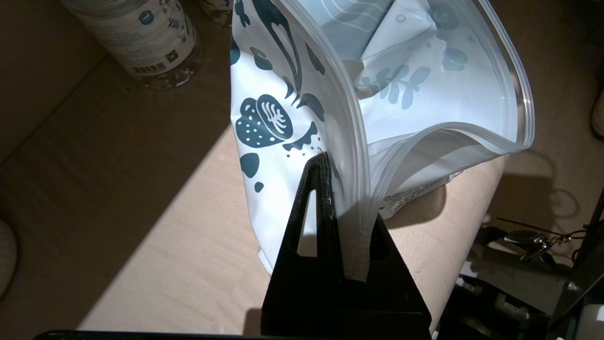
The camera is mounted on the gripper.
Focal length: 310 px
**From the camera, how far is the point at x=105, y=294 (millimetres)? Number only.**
214

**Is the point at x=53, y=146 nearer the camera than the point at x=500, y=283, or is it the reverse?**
point at x=53, y=146

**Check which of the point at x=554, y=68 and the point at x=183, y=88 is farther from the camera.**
point at x=554, y=68

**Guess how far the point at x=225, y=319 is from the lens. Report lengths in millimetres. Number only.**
203

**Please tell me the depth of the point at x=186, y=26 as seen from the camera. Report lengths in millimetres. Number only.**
237

